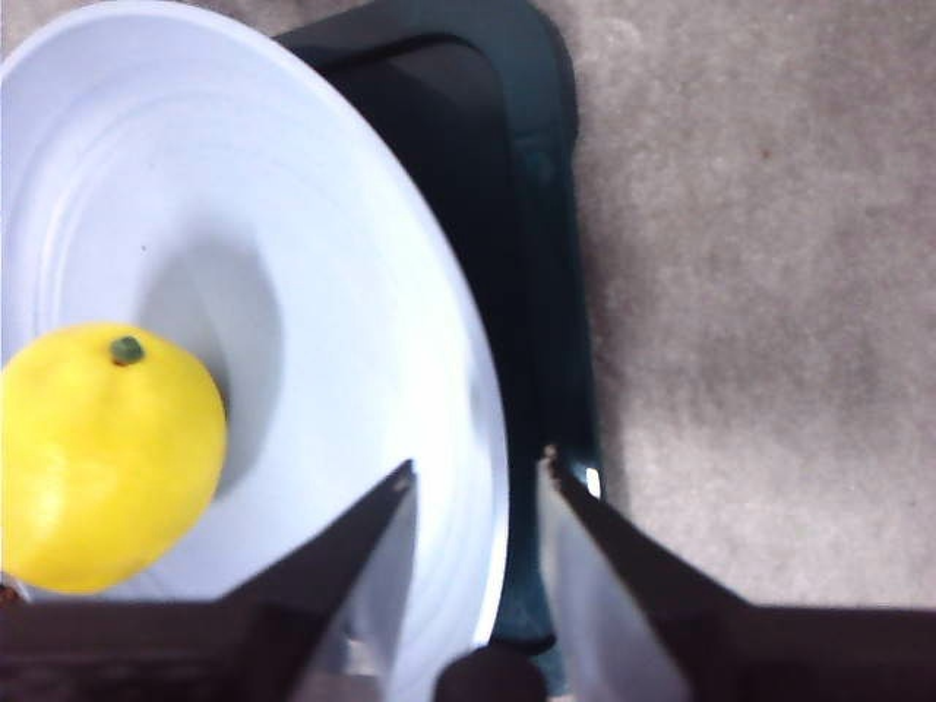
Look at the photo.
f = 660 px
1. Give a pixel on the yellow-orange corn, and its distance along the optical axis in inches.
Yellow-orange corn not visible
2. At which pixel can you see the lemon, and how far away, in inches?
x=101, y=461, 5.4 inches
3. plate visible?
Yep
